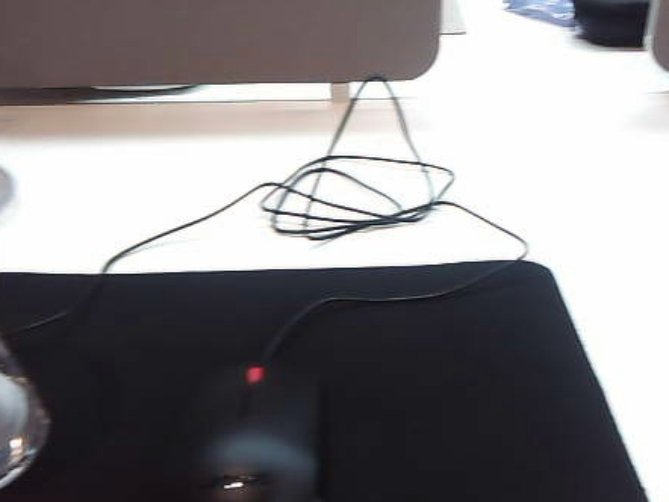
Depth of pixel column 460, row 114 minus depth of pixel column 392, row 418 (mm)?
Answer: 350 mm
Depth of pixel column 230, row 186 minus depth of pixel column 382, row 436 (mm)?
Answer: 246 mm
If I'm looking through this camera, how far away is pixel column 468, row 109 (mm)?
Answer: 671 mm
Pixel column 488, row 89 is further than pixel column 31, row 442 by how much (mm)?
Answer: 422 mm
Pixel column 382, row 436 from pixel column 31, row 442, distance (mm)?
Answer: 149 mm
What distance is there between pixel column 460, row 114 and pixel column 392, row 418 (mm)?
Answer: 418 mm
